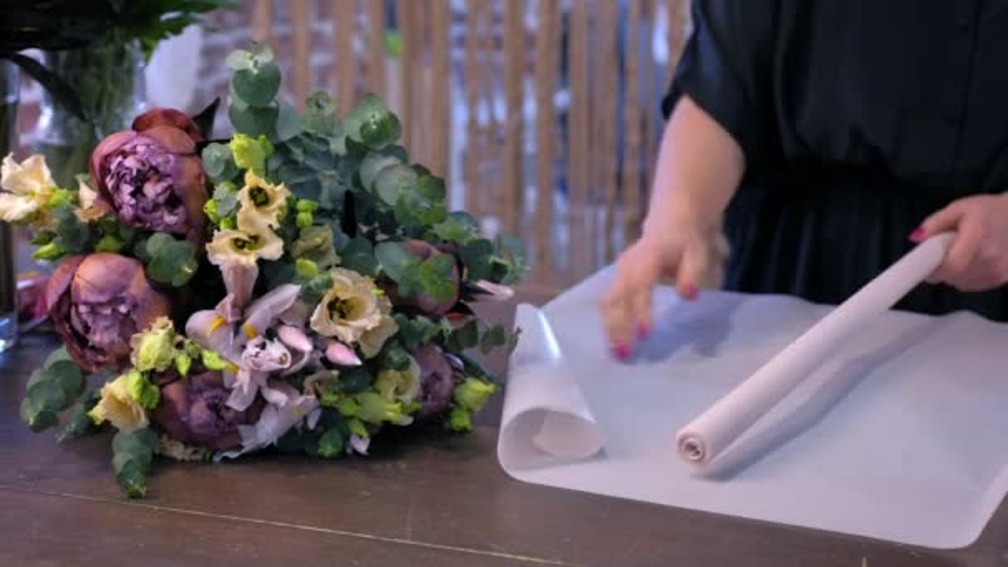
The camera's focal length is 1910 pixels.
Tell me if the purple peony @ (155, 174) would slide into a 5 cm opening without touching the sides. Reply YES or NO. NO
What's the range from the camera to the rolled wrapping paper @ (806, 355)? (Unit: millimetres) About 1683 mm
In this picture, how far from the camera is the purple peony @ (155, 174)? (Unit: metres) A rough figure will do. About 1.52 m
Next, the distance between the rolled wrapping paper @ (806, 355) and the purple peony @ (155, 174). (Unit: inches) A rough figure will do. About 23 in
